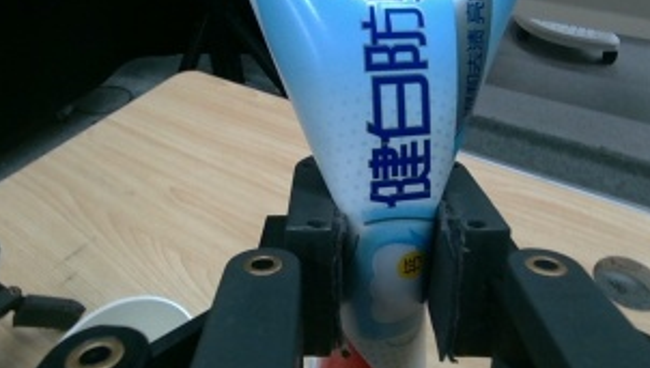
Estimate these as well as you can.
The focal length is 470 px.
please estimate depth for the toothpaste tube at (379, 65)
Use cm. Roughly is fine.
7 cm

How far away does point (543, 222) sit from the point where this was shot in cm? Roughly is fine.
40 cm

Is distance camera to point (532, 74) smaller than 400 cm?
Yep

Which is closer to the camera if you compare point (158, 147) and point (145, 87)?
Point (158, 147)

Give me the depth of point (369, 218). Use cm. Roughly is fine.
8 cm

